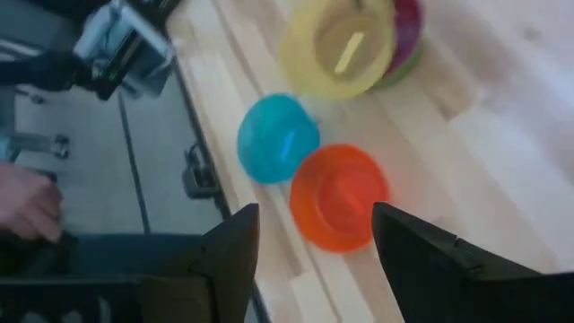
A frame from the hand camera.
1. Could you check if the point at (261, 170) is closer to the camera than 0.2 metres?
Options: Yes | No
No
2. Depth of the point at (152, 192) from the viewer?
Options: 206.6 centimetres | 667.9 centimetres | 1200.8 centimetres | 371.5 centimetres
206.6 centimetres
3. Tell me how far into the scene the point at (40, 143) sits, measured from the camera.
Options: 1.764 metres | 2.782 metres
2.782 metres
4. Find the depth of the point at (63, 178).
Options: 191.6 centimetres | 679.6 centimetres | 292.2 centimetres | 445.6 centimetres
292.2 centimetres
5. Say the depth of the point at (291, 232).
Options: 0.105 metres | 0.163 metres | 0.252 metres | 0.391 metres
0.391 metres
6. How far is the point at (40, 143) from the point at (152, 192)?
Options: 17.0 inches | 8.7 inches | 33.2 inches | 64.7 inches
64.7 inches
